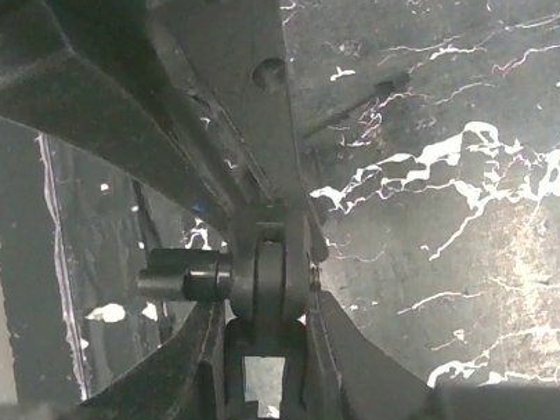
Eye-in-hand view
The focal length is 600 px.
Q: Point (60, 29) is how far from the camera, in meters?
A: 0.10 m.
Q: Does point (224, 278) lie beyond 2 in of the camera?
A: Yes.
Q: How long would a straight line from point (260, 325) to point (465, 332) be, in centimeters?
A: 27 cm.
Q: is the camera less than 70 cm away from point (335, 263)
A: Yes.
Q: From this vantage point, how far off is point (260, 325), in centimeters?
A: 13 cm.
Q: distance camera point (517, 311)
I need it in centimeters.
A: 36 cm.
